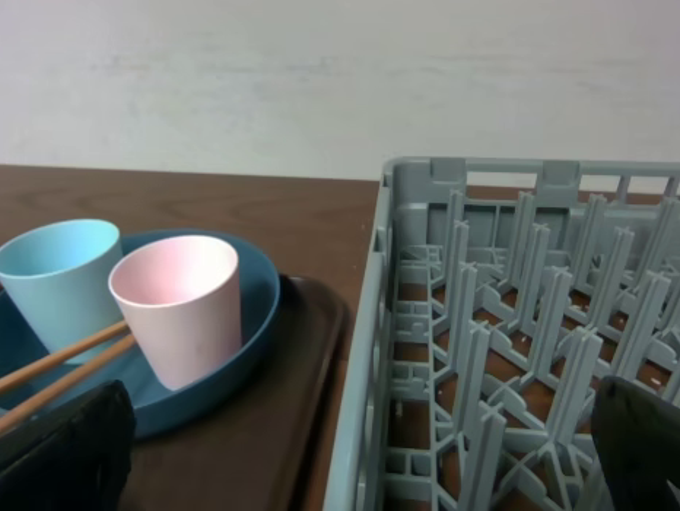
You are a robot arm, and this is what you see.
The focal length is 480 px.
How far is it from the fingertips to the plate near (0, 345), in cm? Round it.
32 centimeters

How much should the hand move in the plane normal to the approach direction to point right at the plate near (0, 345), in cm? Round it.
left 23 centimeters, then down 12 centimeters

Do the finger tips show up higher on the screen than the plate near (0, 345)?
no

